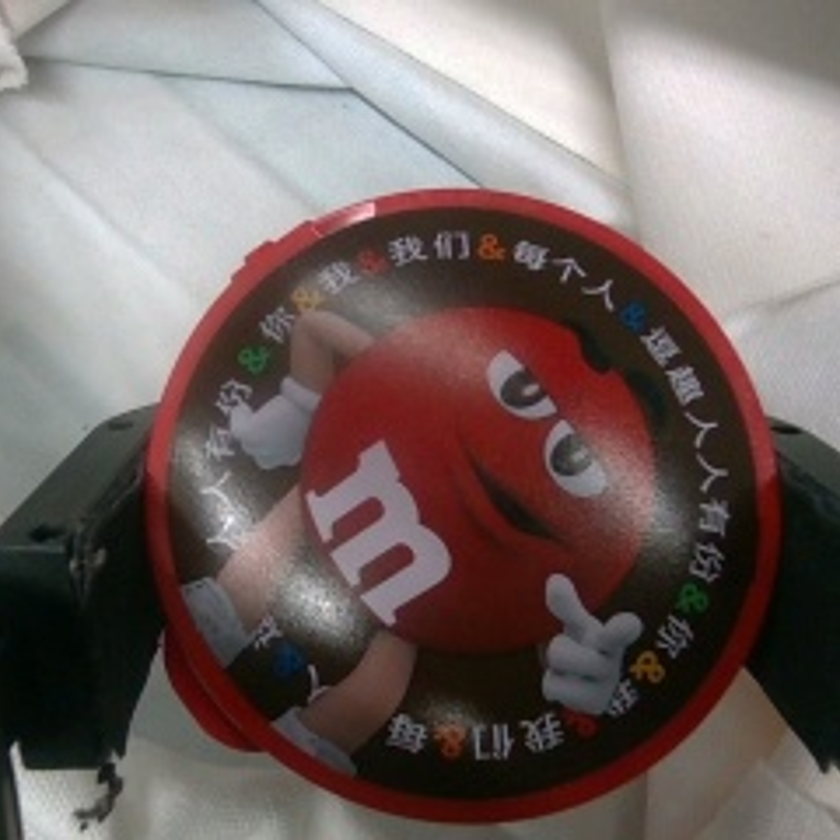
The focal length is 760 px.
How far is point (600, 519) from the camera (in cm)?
7.9
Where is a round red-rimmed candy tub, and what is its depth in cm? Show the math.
Location: (463, 505)
Opposite edges: (148, 505), (775, 505)
Size in the image = 775 - 148 = 627 px
Physical size ~ 6.6 cm
Depth = focal length * physical size / size in the image = 760 * 6.6 / 627 = 8.0 cm
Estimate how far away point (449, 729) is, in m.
0.077
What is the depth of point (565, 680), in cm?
7.8
